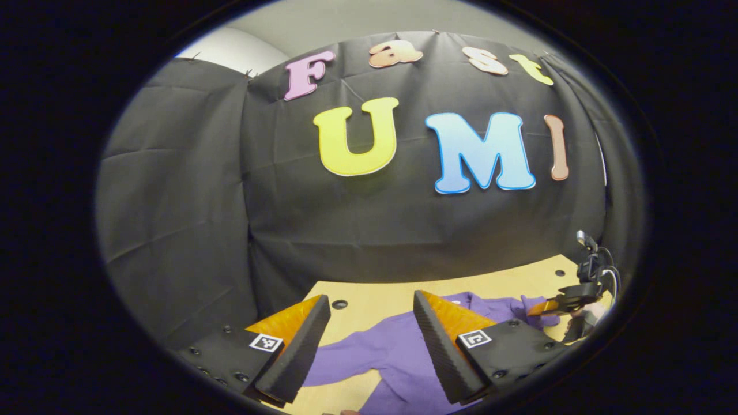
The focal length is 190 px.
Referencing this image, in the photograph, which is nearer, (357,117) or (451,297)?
(451,297)

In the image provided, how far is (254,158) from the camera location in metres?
0.748

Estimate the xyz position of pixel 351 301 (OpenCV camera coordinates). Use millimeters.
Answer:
(-55, 341, 553)

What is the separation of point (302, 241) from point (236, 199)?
18.72 inches

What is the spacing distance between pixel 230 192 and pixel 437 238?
976mm

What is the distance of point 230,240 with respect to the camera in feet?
2.347

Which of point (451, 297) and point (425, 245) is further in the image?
point (425, 245)

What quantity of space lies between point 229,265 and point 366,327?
28.35 inches

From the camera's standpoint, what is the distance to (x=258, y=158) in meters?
0.743

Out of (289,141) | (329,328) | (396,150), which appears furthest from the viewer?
(289,141)

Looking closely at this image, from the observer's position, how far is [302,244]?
2.328ft

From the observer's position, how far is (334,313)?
0.490m

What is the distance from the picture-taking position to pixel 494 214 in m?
0.527

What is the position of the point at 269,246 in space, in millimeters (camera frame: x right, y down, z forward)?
(-465, 183, 765)

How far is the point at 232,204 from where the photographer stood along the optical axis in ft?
2.470

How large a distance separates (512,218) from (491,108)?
0.471 meters

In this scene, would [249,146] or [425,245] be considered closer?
[425,245]

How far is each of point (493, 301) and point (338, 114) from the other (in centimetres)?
91.2

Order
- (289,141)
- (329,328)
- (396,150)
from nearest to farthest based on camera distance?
(329,328) < (396,150) < (289,141)

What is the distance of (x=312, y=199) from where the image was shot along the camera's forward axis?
671 millimetres

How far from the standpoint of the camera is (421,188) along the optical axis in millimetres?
574

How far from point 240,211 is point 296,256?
43.6cm

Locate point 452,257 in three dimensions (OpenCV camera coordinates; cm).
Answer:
(30.2, 18.3, 59.0)
